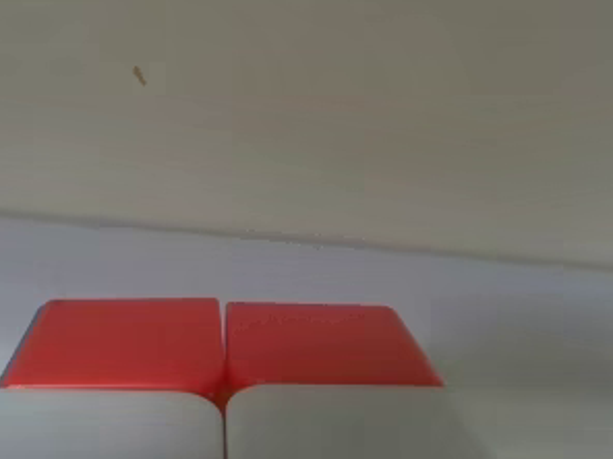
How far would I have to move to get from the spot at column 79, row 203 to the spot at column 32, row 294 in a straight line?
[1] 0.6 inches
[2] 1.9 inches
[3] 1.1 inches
[3] 1.1 inches
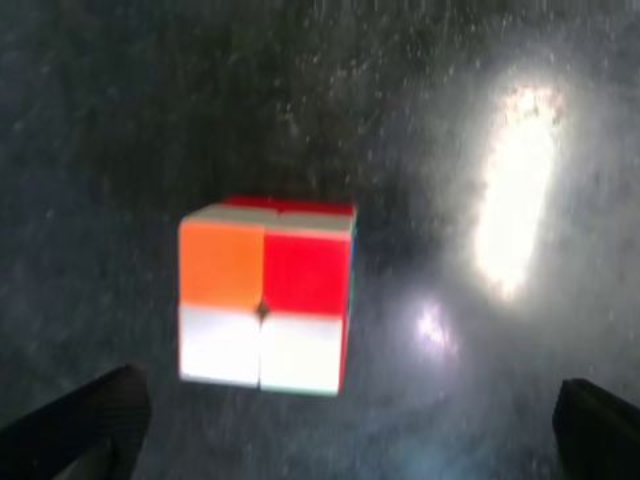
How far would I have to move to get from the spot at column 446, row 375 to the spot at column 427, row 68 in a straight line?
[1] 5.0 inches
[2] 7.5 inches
[1] 5.0 inches
